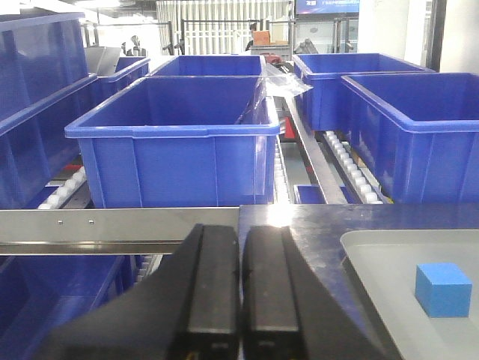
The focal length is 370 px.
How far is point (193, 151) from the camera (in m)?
0.608
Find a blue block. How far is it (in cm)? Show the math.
Location: (443, 289)
Edge pixels: (443, 262), (443, 317)
Size in pixels = 317 - 262 = 55 px
Real size ≈ 4.9 cm
Depth = focal length × real size / size in pixels = 370 × 4.9 / 55 = 33.0 cm
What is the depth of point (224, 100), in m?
1.017
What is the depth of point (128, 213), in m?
0.650
